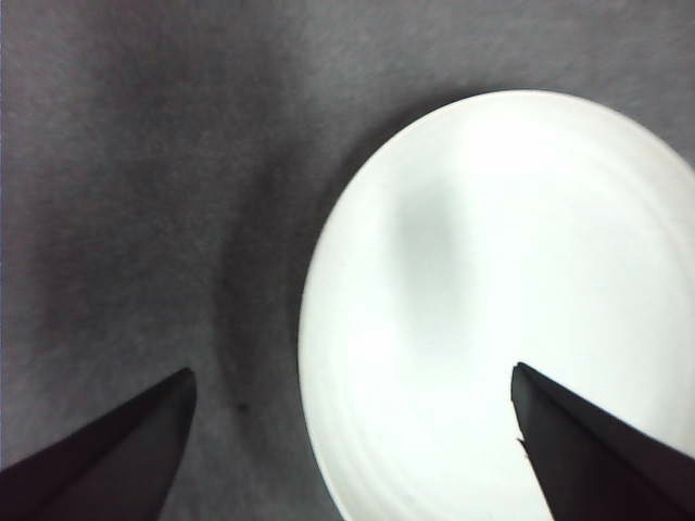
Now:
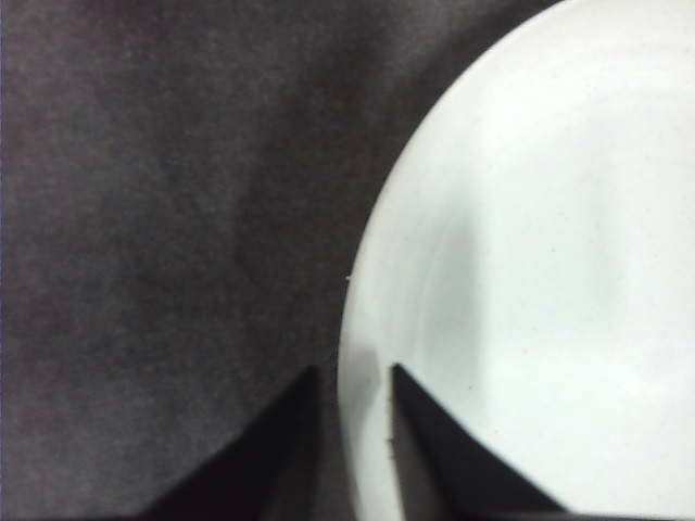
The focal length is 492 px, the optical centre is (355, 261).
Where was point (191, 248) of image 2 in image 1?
[192, 276]
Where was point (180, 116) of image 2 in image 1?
[184, 188]
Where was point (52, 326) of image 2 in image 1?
[93, 334]
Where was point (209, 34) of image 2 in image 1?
[203, 133]
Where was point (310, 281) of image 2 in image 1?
[276, 298]
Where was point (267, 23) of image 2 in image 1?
[243, 126]
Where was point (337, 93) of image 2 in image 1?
[291, 170]
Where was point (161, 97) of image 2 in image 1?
[171, 175]
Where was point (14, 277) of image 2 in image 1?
[66, 300]
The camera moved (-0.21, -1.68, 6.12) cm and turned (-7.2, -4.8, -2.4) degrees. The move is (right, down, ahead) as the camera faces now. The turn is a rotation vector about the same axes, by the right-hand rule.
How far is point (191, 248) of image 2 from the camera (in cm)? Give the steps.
Same point in image 1: (192, 276)
Lens distortion: small
With the camera's turn undone = (192, 276) rotated by (7.2, 4.8, 2.4) degrees = (237, 209)
Disparity in x = 237 - 191 = 46 px
Pixels from centre = 237 - 355 = -118 px
Depth = (focal length * move right - pixels from centre * move ahead) / disparity = (492 * (-0.21) - (-118) * 6.12) / 46 = (-103.32 - (-722.16)) / 46 = 618.84 / 46 = 13.5 cm
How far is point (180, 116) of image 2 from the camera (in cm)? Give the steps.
Same point in image 1: (184, 188)
Lens distortion: small
With the camera's turn undone = (184, 188) rotated by (7.2, 4.8, 2.4) degrees = (229, 120)
Disparity in x = 229 - 180 = 49 px
Pixels from centre = 229 - 355 = -126 px
Depth = (focal length * move right - pixels from centre * move ahead) / disparity = (492 * (-0.21) - (-126) * 6.12) / 49 = (-103.32 - (-771.12)) / 49 = 667.8 / 49 = 13.6 cm
